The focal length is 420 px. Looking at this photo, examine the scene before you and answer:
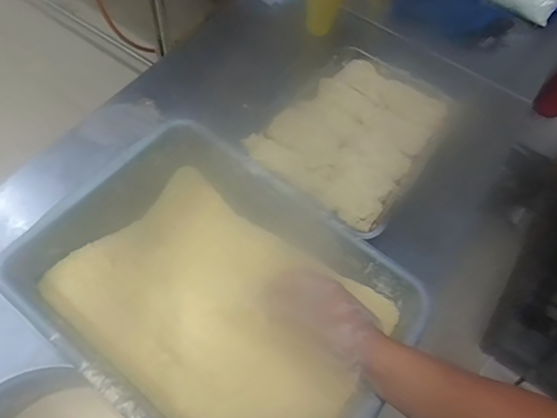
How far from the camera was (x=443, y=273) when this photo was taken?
1666 mm

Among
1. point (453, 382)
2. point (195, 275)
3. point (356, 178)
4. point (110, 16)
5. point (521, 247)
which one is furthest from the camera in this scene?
point (110, 16)

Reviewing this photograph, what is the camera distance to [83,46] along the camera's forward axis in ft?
6.907

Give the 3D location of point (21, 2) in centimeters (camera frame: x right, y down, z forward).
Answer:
(-130.3, -104.6, 209.1)

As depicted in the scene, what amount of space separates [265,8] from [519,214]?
116.8 centimetres

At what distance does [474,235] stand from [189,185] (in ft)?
4.248

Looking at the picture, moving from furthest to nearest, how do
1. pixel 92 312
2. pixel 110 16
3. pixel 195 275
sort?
1. pixel 110 16
2. pixel 195 275
3. pixel 92 312

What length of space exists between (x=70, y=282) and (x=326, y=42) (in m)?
0.715

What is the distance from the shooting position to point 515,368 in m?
1.457

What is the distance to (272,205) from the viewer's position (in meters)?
0.610

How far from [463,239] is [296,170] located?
1.134 metres

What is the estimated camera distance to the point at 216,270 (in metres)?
0.624

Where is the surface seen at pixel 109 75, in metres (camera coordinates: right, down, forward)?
(-0.855, -0.678, 2.112)

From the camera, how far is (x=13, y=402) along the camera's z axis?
46.2 cm

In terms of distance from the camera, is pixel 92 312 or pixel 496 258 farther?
pixel 496 258

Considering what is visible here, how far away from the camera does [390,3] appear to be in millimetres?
1079

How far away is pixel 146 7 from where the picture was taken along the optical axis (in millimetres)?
1590

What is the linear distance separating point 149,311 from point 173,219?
0.534ft

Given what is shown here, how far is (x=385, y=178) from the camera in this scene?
0.786 m

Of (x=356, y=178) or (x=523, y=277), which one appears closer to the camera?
(x=356, y=178)

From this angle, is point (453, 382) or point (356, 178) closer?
point (453, 382)

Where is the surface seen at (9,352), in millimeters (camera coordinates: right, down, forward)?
(-384, 204, 590)

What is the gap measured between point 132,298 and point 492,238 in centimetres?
143.5
